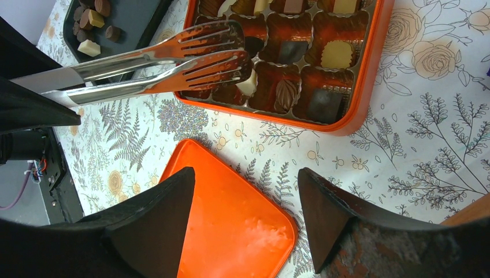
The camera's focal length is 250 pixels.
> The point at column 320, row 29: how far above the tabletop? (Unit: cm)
around 3.3 centimeters
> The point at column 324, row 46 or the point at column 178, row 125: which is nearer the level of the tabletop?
the point at column 178, row 125
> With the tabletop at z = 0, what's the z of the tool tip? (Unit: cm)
around 11.1 centimeters
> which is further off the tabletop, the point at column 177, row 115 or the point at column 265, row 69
the point at column 265, row 69
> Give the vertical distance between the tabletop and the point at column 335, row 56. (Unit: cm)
around 2.1 centimeters
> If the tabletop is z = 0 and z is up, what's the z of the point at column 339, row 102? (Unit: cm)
around 1.8 centimeters
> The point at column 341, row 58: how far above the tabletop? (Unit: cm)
around 2.1 centimeters
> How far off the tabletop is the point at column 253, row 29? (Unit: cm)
around 2.6 centimeters
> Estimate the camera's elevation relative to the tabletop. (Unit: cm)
around 23.9 centimeters
